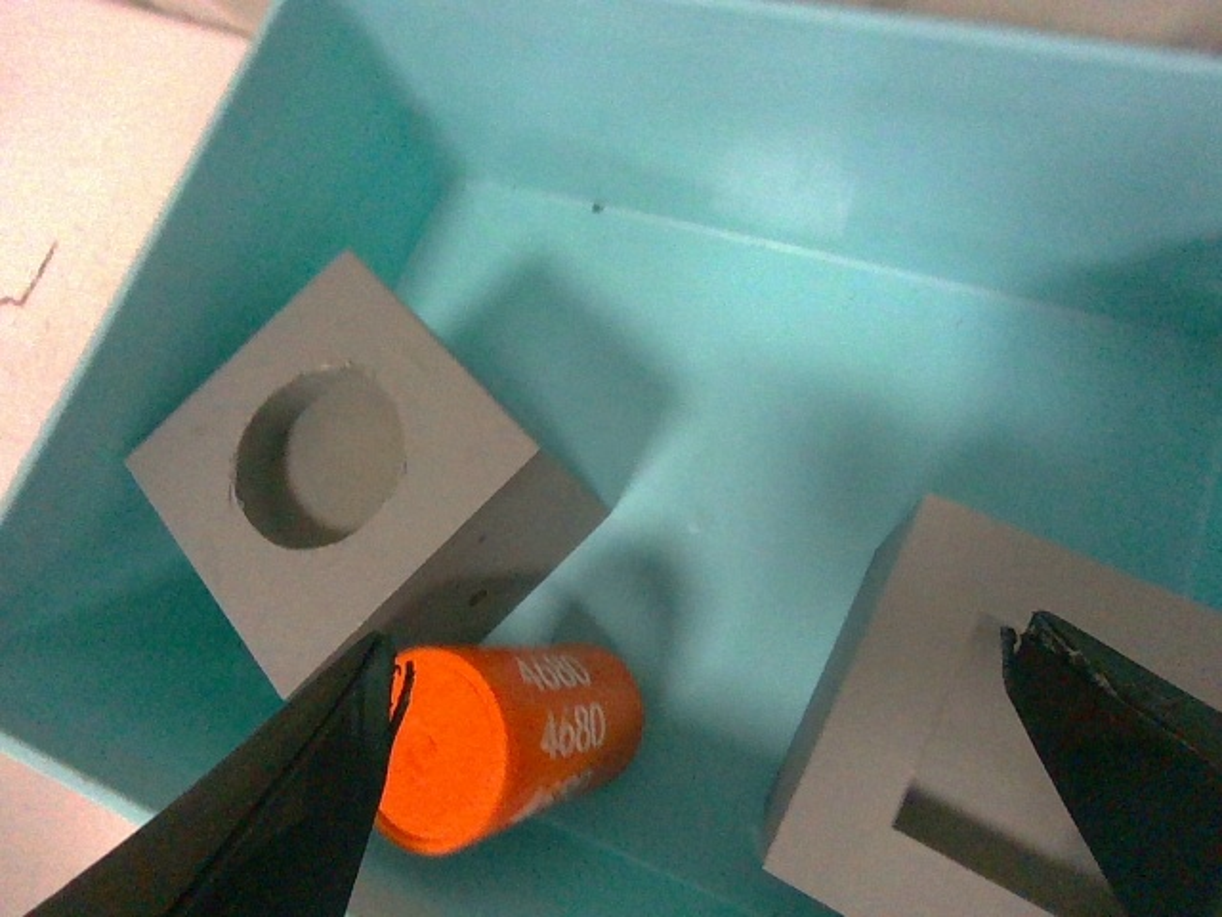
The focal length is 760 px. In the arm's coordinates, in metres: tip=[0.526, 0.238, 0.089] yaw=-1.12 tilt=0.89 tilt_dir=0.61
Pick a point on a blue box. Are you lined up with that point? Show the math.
Blue box: pixel (799, 268)
Spot straight below the gripper: (726, 700)
Error right in the picture ≈ 0.033 m
Error up in the picture ≈ 0.153 m
Picture right, in the arm's axes = (cos(yaw), sin(yaw)) = (cos(-1.12), sin(-1.12)) = (0.436, -0.900)
Picture up, in the arm's axes = (-sin(yaw), cos(yaw)) = (0.900, 0.436)
Move = error right × picture right + error up × picture up = 0.033 × (0.436, -0.900) + 0.153 × (0.900, 0.436) = (0.152, 0.037) m
Target = tip + move = (0.526, 0.238) + (0.152, 0.037) = (0.678, 0.275) m
Distance to move = √(0.152² + 0.037²) = 0.156 m
Lined up (within 0.02 m)? 0.156 ≥ 0.02, so no
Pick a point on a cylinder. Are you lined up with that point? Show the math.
Cylinder: pixel (510, 730)
Spot straight below the gripper: (726, 700)
Error right in the picture ≈ -0.042 m
Error up in the picture ≈ -0.011 m
Picture right, in the arm's axes = (cos(yaw), sin(yaw)) = (cos(-1.12), sin(-1.12)) = (0.436, -0.900)
Picture up, in the arm's axes = (-sin(yaw), cos(yaw)) = (0.900, 0.436)
Move = error right × picture right + error up × picture up = -0.042 × (0.436, -0.900) + (-0.011) × (0.900, 0.436) = (-0.028, 0.033) m
Target = tip + move = (0.526, 0.238) + (-0.028, 0.033) = (0.498, 0.271) m
Distance to move = √((-0.028)² + 0.033²) = 0.043 m
Lined up (within 0.02 m)? 0.043 ≥ 0.02, so no
